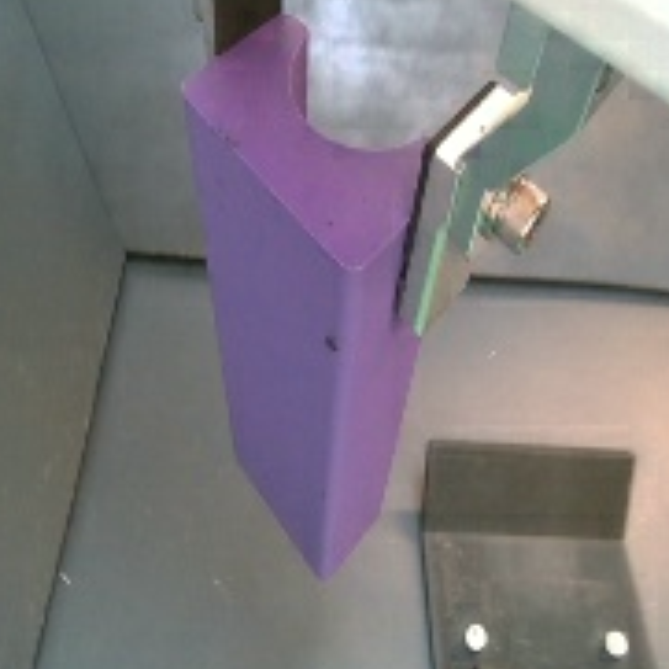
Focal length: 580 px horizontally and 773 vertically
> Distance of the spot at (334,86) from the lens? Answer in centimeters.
40.6 centimeters.
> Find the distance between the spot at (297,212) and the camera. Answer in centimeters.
13.4 centimeters.
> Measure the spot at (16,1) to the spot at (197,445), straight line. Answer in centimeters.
26.1 centimeters.
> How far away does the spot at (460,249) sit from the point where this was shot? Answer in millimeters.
125 millimeters.
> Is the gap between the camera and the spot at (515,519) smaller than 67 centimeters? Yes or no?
Yes.
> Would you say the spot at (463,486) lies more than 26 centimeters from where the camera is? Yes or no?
Yes.
